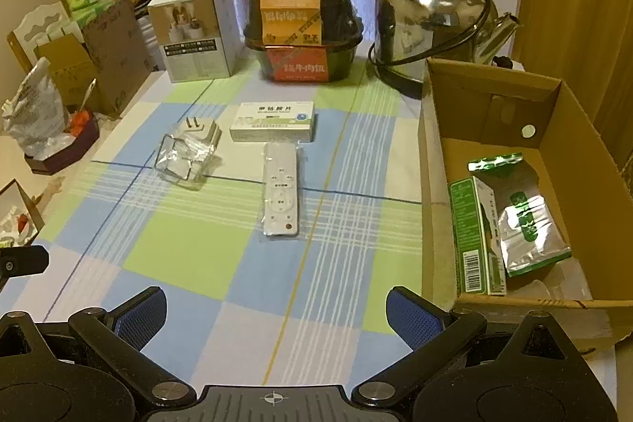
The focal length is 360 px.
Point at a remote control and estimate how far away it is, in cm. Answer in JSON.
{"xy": [280, 166], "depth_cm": 46.2}
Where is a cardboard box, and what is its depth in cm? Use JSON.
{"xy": [193, 20], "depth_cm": 57.5}
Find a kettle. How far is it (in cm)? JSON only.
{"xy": [429, 13], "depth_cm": 44.8}
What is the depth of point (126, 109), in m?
1.296
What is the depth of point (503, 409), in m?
0.045
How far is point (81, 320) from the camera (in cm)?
7.9
